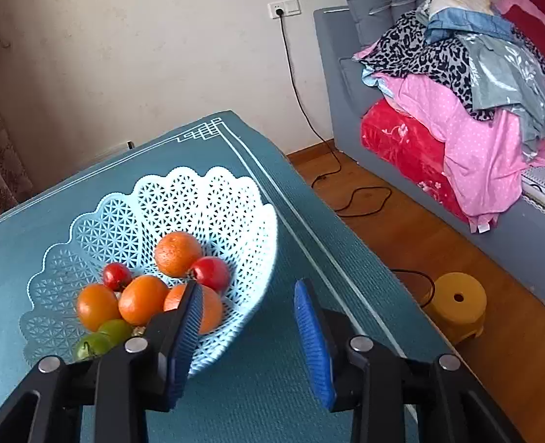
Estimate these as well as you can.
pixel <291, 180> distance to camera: 12.7 inches
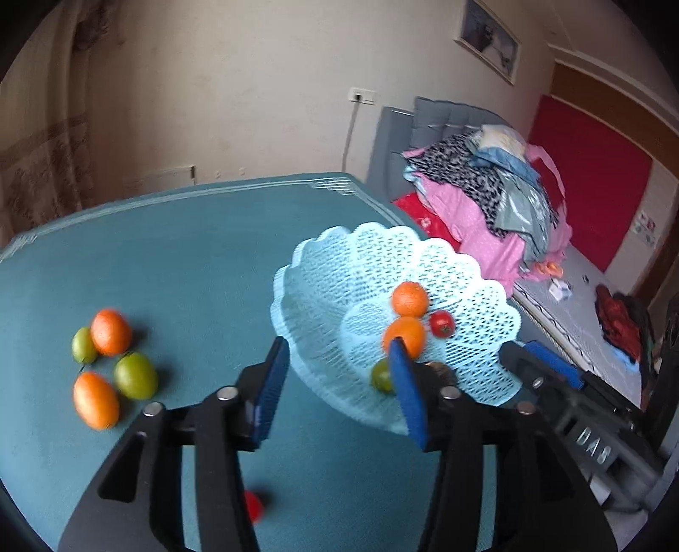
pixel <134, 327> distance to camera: 7.3 inches
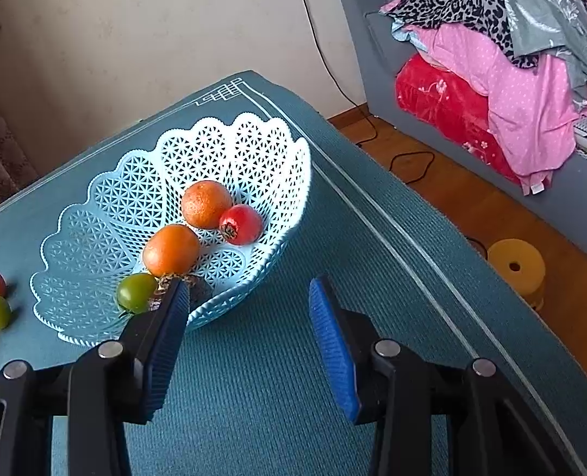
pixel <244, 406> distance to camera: 6.1 inches
